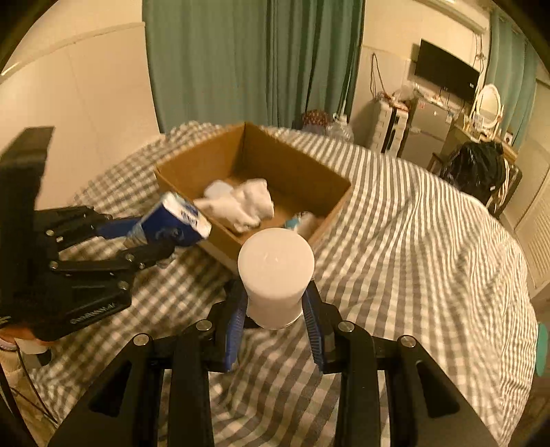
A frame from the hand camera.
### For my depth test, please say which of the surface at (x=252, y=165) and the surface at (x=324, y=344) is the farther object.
The surface at (x=252, y=165)

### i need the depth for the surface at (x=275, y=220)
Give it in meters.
~0.366 m

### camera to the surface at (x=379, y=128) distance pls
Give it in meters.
~1.690 m

